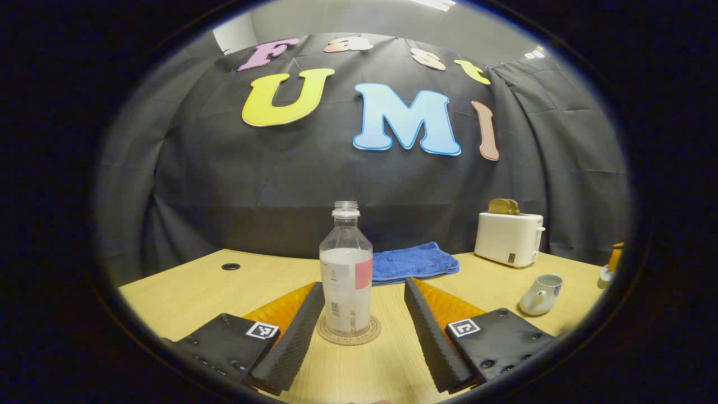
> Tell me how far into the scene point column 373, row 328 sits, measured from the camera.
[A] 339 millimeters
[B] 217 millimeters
B
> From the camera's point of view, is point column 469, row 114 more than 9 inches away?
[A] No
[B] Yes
B
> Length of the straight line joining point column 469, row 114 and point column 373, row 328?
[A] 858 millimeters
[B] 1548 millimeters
A
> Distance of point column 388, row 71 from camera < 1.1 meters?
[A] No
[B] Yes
B
